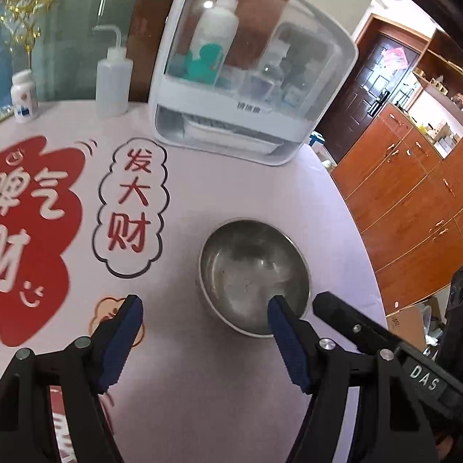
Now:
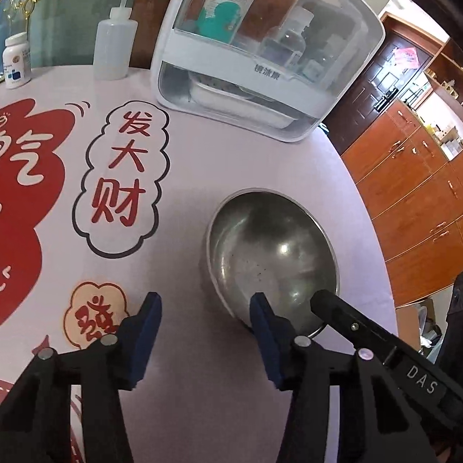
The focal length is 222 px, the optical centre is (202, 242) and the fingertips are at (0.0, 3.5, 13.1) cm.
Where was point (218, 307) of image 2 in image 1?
[213, 315]
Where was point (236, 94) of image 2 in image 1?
[224, 128]
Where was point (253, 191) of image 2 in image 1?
[236, 220]
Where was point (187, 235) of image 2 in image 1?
[186, 257]
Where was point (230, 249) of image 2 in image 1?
[219, 267]
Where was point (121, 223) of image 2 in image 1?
[132, 250]
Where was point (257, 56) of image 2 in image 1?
[238, 96]
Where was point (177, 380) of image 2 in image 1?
[178, 380]
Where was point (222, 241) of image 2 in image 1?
[212, 261]
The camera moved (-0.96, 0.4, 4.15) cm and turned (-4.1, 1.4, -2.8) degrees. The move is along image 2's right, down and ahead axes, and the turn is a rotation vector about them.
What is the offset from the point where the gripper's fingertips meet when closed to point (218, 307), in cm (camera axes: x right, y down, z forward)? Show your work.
Same point in image 1: (213, 315)
Lens distortion: small
Without the rotation = (213, 315) rotated by (4.1, -1.4, 2.8) degrees = (204, 298)
Parallax in x = 204 − 218 = -14 px
Pixels from centre = 204 − 202 = 2 px
Depth = (focal length × move right − pixels from centre × move ahead) / parallax = (222 × (-0.96) − 2 × 4.15) / (-14) = (-213.12 − 8.3) / (-14) = -221.42 / (-14) = 15.8 cm
Right of the camera ≈ 1.2 cm
Down from the camera ≈ 4.8 cm
Offset = (right, down, depth) − fingertips = (1.2, 4.8, 15.8) − (0.0, 3.5, 13.1) = (1.2, 1.3, 2.7) cm
Between the fingers? no
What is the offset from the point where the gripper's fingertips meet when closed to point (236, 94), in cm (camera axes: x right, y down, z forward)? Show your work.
Same point in image 1: (224, 128)
Lens distortion: too large to triangulate
Estimated depth ≈ 21.8 cm
Right of the camera ≈ 4.0 cm
Down from the camera ≈ -17.5 cm
Offset = (right, down, depth) − fingertips = (4.0, -17.5, 21.8) − (0.0, 3.5, 13.1) = (4.0, -21.0, 8.7) cm
Between the fingers? no
